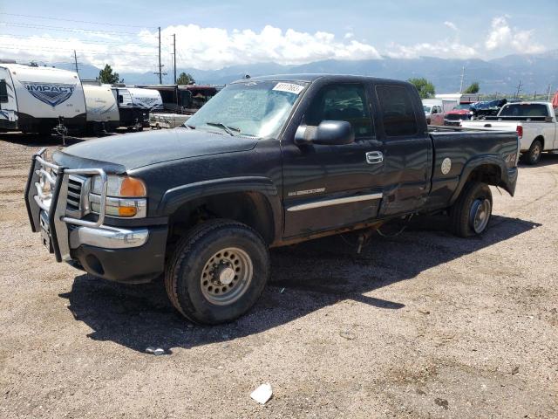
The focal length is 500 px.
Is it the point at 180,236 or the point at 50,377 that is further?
the point at 180,236

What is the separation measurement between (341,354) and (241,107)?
2.35 m

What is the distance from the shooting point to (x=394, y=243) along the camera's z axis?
6137 mm

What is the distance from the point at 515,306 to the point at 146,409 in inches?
127

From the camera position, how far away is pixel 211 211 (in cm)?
410

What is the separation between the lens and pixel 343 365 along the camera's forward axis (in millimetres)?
3318

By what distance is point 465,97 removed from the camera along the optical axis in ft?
173

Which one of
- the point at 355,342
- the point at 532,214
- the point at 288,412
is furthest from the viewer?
the point at 532,214

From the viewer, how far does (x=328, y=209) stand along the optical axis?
173 inches

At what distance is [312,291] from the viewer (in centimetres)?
458

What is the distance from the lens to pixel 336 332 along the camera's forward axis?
3783mm

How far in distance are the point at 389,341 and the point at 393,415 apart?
88 cm

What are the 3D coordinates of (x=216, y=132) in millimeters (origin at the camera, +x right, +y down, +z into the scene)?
(-541, -669, 4324)

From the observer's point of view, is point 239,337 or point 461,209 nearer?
point 239,337

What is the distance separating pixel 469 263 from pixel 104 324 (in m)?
3.83

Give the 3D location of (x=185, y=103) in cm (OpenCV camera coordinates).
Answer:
(-546, -617, 2902)

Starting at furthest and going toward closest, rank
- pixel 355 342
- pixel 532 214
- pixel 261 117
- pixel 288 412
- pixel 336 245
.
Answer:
1. pixel 532 214
2. pixel 336 245
3. pixel 261 117
4. pixel 355 342
5. pixel 288 412

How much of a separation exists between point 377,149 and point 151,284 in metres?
2.45

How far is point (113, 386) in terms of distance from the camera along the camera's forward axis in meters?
3.02

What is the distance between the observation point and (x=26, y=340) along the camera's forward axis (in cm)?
353

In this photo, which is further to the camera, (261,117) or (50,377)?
(261,117)

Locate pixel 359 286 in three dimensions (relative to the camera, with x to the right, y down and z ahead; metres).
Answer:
(0.76, 0.73, 4.70)

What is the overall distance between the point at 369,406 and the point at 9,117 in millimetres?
17671
